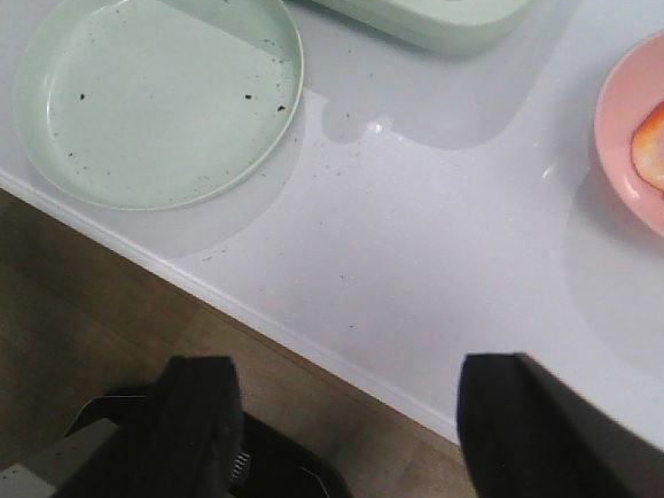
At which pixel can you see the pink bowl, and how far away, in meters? (626, 92), 0.313 meters
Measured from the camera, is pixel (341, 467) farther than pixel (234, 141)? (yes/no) Yes
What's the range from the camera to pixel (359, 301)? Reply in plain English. Looks like 0.327 meters.
